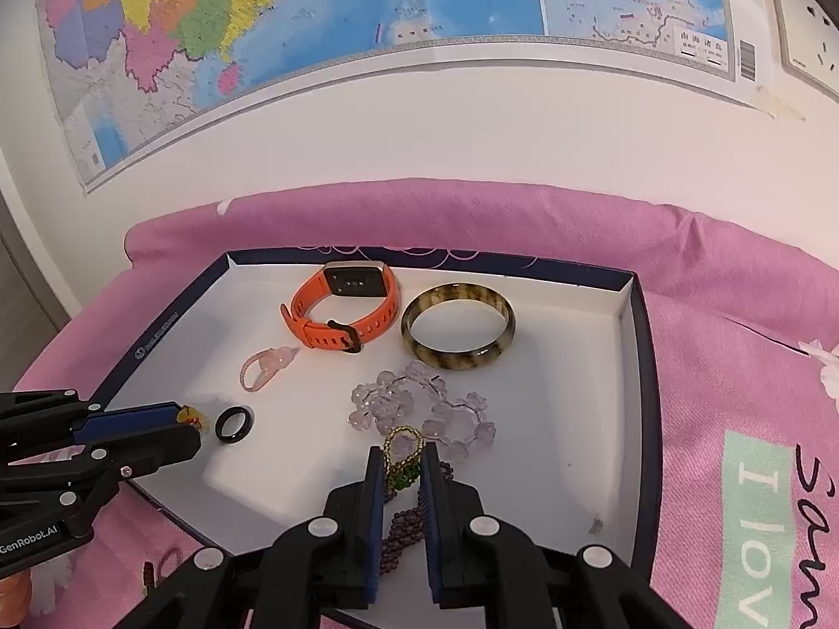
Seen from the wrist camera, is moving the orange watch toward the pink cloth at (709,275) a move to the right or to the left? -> right
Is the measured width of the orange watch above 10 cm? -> no
